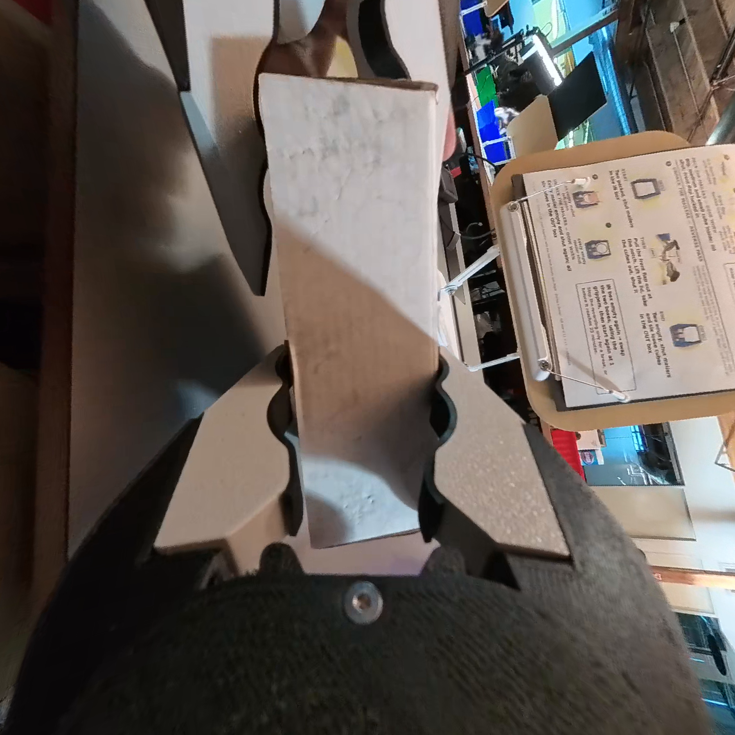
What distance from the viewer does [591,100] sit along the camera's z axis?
63.47 inches

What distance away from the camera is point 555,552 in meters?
0.060

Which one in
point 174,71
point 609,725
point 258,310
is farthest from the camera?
point 258,310

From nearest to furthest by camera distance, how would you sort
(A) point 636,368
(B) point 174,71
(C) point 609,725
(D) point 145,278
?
(C) point 609,725 → (B) point 174,71 → (D) point 145,278 → (A) point 636,368

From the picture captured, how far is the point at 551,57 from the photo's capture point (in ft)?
5.881

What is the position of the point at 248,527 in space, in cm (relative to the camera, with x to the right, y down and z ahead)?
(-2.3, 3.1, 6.3)

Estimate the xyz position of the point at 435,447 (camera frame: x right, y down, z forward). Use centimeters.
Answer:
(2.5, 3.0, 12.3)

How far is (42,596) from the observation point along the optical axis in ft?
0.351

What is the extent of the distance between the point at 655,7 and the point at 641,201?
25.906 feet

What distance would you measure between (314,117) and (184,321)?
11.4 centimetres

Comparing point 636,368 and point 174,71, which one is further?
point 636,368

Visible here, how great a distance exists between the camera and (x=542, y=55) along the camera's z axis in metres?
1.785

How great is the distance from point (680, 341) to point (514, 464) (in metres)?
0.421

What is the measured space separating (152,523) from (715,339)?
20.41 inches

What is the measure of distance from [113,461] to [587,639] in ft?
0.503

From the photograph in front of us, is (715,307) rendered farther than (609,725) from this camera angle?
Yes

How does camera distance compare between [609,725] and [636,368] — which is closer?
[609,725]

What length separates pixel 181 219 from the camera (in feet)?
0.566

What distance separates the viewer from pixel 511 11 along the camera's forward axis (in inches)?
180.53

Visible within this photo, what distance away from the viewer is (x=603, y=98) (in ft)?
5.131

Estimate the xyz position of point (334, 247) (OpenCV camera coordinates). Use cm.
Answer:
(-1.1, -3.6, 10.2)

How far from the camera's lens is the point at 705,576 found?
15.883ft

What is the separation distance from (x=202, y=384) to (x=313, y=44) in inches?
6.42
